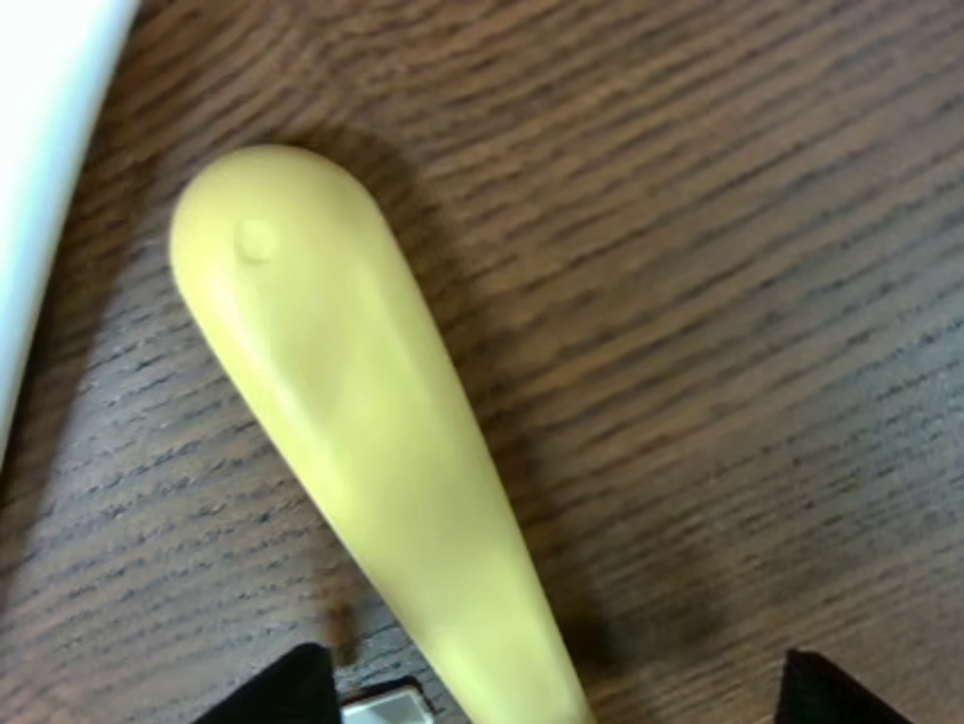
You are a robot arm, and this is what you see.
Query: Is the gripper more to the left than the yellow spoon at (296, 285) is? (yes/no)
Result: no
